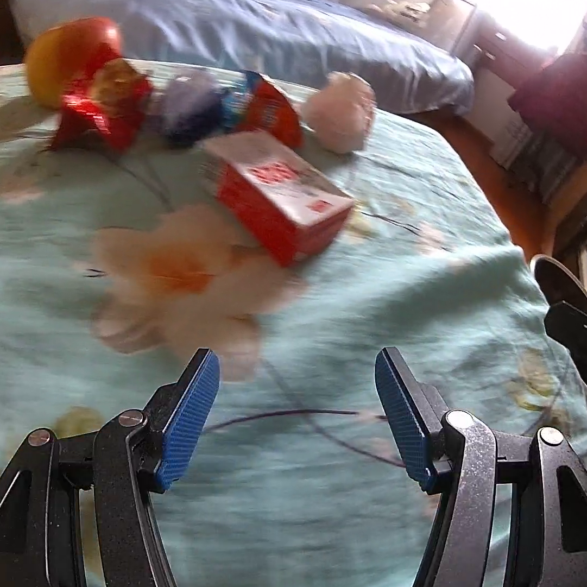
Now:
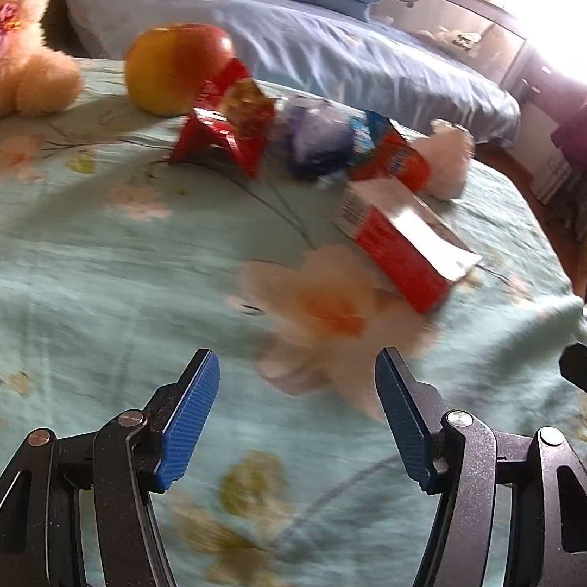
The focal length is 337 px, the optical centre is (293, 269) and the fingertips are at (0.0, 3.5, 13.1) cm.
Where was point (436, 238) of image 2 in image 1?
[299, 185]
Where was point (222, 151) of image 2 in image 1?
[95, 132]
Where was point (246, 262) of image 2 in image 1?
[101, 229]
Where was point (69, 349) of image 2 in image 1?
out of view
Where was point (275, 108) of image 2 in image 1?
[152, 84]
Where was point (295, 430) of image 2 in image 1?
[122, 388]
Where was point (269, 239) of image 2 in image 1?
[127, 207]
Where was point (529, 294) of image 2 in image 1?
[448, 243]
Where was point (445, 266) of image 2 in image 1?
[298, 211]
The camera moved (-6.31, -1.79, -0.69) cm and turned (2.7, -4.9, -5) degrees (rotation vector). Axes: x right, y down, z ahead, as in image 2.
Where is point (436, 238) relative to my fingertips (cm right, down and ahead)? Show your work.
In image 1: (299, 185)
Lens distortion: too large to triangulate
Depth by eye ≈ 18.6 cm
Right of the camera ≈ 8.5 cm
Down from the camera ≈ -1.8 cm
From the fingertips = (right, down, depth) - fingertips = (8.5, -1.8, 18.6) - (0.0, 3.5, 13.1) = (8.5, -5.3, 5.5) cm
Between the fingers? no
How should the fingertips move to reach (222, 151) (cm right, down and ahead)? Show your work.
In image 1: (95, 132)
Lens distortion: too large to triangulate
Depth by eye ≈ 23.2 cm
Right of the camera ≈ -5.2 cm
Down from the camera ≈ -8.6 cm
From the fingertips = (right, down, depth) - fingertips = (-5.2, -8.6, 23.2) - (0.0, 3.5, 13.1) = (-5.2, -12.1, 10.1) cm
Between the fingers? no
